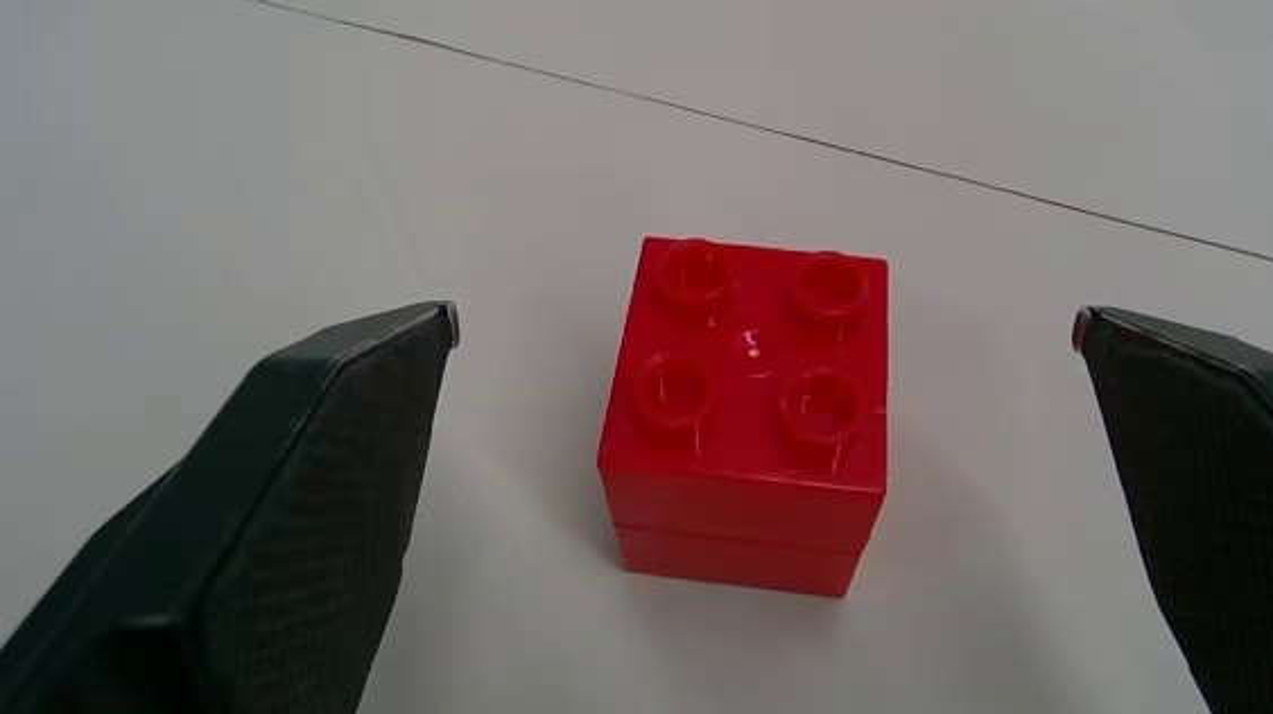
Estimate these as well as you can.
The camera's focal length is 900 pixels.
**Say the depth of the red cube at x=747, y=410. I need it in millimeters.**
101 mm

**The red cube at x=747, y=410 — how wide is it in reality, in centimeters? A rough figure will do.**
3 cm

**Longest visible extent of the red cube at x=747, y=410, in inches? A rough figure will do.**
2 in

